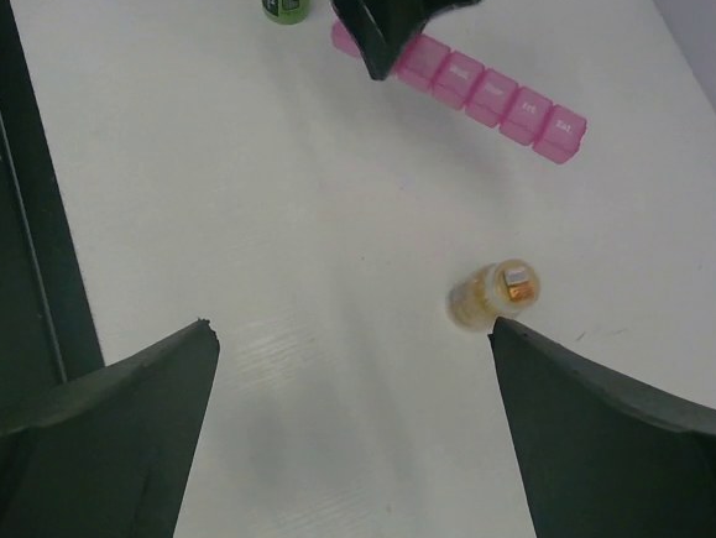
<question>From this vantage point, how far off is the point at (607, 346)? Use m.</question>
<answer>0.466 m.</answer>
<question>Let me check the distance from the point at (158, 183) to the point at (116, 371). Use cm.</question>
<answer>37.7 cm</answer>
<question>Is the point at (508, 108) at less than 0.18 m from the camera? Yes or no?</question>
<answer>no</answer>
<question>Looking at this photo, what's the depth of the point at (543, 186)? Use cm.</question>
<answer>That's 50.3 cm.</answer>
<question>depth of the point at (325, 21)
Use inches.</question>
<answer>Roughly 20.3 in.</answer>
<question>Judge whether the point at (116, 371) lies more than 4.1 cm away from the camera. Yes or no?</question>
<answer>yes</answer>
